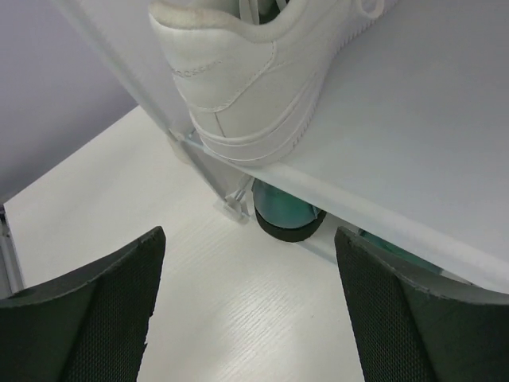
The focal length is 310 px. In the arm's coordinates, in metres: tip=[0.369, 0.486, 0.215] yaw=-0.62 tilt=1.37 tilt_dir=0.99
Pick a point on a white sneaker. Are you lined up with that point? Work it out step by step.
White sneaker: at (250, 77)
Spot straight below the gripper: (292, 301)
Error right in the image ≈ 0.009 m (measured in the arm's xy plane; from this camera angle, the point appears left of the landing spot)
Error up in the image ≈ 0.067 m
Image right, in the arm's axes = (cos(yaw), sin(yaw)) = (cos(-0.62), sin(-0.62)) = (0.814, -0.581)
Image up, in the arm's axes = (-sin(yaw), cos(yaw)) = (0.581, 0.814)
Move = error right * image right + error up * image up = 0.009 * (0.814, -0.581) + 0.067 * (0.581, 0.814) = (0.046, 0.049) m
Target = tip + move = (0.369, 0.486) + (0.046, 0.049) = (0.415, 0.535) m
Length of the move = sqrt(0.046^2 + 0.049^2) = 0.067 m
Lined up (within 0.02 m)? 0.067 >= 0.02, so no
